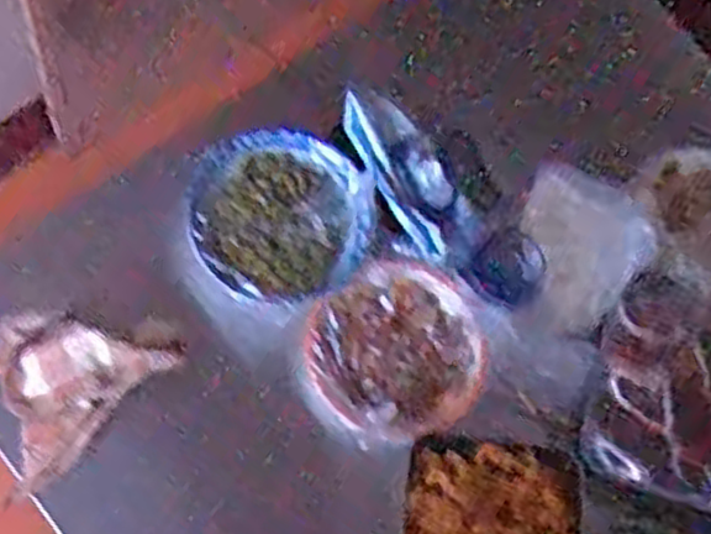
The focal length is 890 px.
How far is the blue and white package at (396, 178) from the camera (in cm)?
101.3
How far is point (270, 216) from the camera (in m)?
0.966
